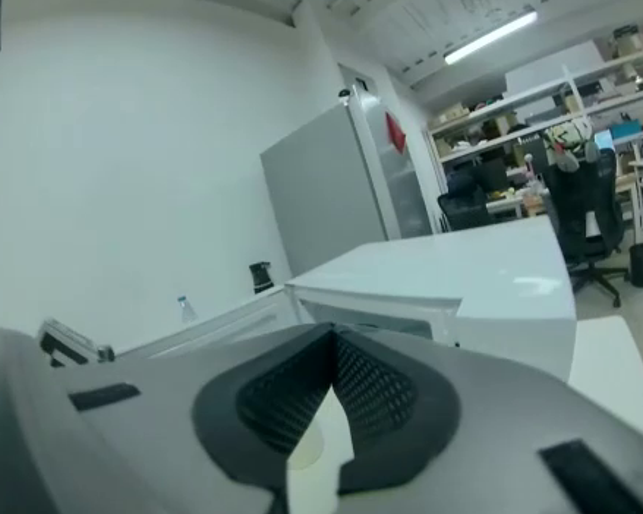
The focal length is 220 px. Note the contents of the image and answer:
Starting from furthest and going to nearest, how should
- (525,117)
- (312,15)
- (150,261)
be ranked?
(525,117), (312,15), (150,261)

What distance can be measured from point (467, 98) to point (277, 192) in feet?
13.518

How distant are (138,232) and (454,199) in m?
2.309

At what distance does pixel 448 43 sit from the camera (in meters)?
1.797

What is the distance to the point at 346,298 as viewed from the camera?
32.8 cm

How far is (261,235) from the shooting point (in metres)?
1.055

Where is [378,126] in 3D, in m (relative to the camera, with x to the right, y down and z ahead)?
(0.198, -0.447, 0.663)

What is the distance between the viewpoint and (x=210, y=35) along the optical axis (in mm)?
828

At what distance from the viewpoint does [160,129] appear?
747 mm

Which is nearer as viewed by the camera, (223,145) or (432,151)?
(223,145)

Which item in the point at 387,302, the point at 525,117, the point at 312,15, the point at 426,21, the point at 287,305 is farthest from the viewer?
the point at 525,117

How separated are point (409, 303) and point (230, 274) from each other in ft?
2.833

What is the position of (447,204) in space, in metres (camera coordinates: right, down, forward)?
(1.182, -0.463, 1.847)

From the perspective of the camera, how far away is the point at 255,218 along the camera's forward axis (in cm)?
103.9

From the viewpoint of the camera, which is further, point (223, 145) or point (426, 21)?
point (426, 21)

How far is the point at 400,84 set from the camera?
95.63 inches

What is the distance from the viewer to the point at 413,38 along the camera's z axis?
172.0 cm

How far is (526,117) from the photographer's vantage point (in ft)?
7.855

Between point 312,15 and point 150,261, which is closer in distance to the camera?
point 150,261

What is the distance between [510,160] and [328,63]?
263.8cm

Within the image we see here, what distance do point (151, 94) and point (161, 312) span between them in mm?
952

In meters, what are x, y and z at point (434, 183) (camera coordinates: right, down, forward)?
(1.506, -0.937, 2.613)

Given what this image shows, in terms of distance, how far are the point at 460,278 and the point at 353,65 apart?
184.4 cm
